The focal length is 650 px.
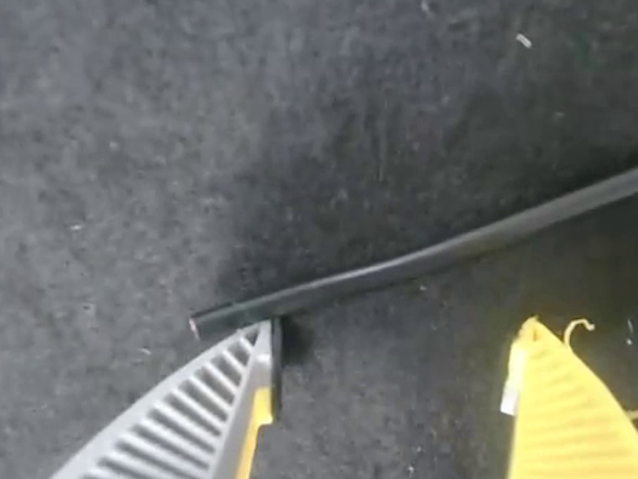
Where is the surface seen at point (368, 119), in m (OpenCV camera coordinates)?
(0.009, -0.023, 0.121)

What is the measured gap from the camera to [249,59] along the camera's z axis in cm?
12.2

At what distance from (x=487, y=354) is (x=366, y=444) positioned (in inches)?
1.32

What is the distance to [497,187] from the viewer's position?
120 mm

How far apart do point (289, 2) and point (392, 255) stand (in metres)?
0.051

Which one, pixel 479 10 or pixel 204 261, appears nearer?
pixel 479 10

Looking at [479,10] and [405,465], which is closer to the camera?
[479,10]

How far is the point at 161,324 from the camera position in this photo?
142 mm

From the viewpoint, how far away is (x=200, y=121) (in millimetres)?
127

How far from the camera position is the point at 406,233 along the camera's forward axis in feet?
0.416

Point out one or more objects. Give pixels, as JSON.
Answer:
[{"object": "thin black cable", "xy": [476, 244]}]

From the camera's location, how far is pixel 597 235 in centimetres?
11.7

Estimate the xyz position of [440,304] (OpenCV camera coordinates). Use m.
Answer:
(0.024, 0.013, 0.127)

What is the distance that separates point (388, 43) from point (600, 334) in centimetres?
6.9

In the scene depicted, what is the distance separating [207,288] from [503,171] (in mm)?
65

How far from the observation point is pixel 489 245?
12.1cm

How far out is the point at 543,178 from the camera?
117 mm
